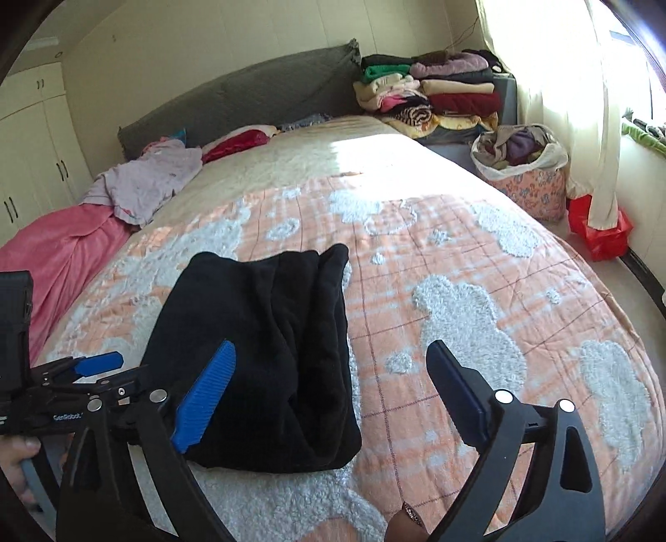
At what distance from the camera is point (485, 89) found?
1.054 m

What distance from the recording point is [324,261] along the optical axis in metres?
0.251

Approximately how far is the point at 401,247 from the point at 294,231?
0.180m

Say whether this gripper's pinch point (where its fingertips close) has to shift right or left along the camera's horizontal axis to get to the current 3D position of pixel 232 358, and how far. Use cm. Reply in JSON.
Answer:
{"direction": "left", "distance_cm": 4.5}

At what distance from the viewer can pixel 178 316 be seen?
8.42 inches

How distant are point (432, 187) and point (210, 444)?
0.498m

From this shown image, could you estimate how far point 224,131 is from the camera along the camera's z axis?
1.631 m

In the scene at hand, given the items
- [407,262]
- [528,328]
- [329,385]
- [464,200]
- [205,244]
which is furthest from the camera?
[205,244]

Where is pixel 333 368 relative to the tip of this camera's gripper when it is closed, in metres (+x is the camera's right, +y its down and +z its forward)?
(0.000, 0.025, 0.028)

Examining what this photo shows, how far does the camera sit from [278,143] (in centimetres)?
117.3

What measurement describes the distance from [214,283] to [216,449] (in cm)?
16.8

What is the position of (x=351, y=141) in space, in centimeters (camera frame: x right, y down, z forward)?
(7.6, -49.9, 87.4)

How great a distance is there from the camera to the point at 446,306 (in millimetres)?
230

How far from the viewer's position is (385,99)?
4.035 ft

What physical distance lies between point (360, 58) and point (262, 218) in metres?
1.801

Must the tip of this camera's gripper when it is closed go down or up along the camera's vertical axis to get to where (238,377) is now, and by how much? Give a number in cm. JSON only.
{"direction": "down", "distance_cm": 3.1}

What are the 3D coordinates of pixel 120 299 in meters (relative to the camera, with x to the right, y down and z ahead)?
(-0.412, 0.052, 0.371)

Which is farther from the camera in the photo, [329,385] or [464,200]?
[464,200]

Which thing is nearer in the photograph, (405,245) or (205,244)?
(405,245)

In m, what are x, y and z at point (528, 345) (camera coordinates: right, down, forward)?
(0.176, 0.064, 0.172)

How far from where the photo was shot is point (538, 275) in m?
0.222

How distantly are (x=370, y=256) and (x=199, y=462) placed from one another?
11.23 inches

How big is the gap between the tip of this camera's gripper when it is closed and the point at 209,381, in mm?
68

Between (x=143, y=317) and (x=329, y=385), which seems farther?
(x=143, y=317)

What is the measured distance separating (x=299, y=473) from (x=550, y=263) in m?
0.346

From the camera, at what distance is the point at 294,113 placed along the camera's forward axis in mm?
1614

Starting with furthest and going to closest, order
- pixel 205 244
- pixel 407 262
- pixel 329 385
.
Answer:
pixel 205 244
pixel 407 262
pixel 329 385
